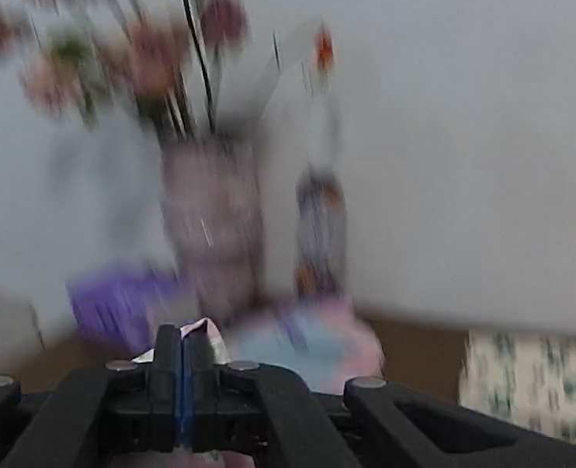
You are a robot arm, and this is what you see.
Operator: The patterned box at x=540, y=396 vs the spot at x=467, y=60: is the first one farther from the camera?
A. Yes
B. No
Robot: B
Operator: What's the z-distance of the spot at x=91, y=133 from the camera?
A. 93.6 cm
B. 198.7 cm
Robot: A
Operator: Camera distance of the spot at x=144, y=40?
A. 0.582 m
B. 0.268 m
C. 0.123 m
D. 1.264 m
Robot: A
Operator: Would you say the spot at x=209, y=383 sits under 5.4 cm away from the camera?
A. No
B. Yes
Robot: A
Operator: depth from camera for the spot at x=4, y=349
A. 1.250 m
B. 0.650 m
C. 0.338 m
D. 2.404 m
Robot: A
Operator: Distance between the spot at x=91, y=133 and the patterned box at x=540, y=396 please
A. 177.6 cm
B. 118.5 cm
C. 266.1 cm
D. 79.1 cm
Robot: D
